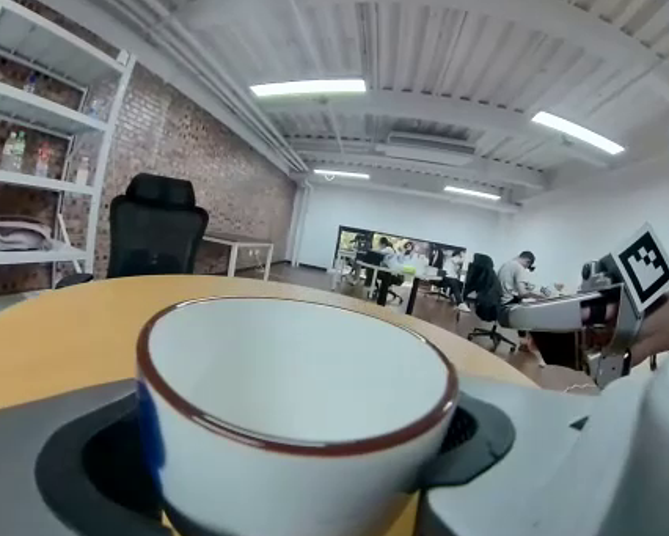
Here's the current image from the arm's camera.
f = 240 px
the surface at (264, 109) observed depth	2.79 metres.
camera range to the surface at (220, 266)	3.44 metres.
more remote of the surface at (382, 164) and the surface at (288, 145)	The surface at (382, 164).
the surface at (206, 58) range from camera	1.54 metres.
depth to the surface at (208, 139)	2.53 metres.
depth at the surface at (418, 242)	5.30 metres.
